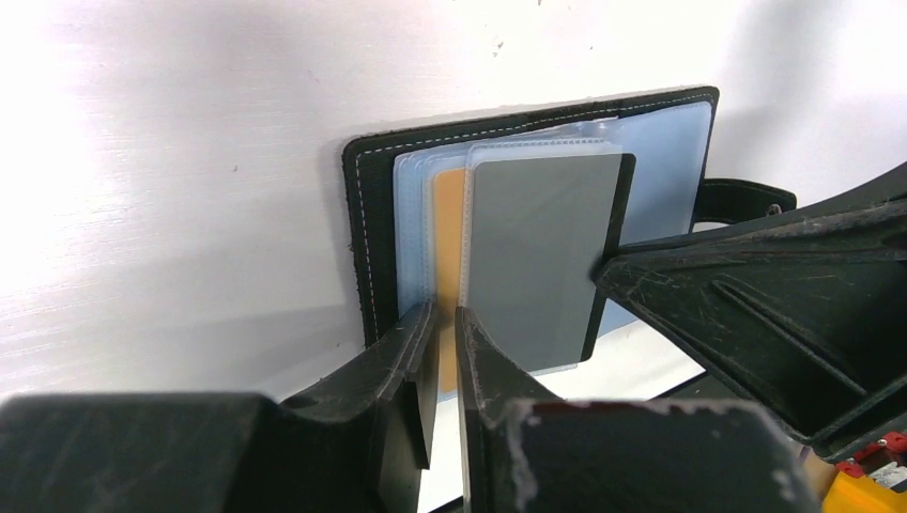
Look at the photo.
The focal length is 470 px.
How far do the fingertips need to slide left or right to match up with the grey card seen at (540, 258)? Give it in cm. Roughly 3.2 cm to the right for the grey card seen at (540, 258).
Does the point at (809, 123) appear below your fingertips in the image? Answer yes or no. No.
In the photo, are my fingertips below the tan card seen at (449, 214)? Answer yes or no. Yes.
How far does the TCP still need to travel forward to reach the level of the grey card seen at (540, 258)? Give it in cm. Approx. 1.8 cm.
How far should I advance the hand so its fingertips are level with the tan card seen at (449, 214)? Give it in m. Looks like 0.016 m.
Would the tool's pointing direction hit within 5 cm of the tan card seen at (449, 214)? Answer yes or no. yes
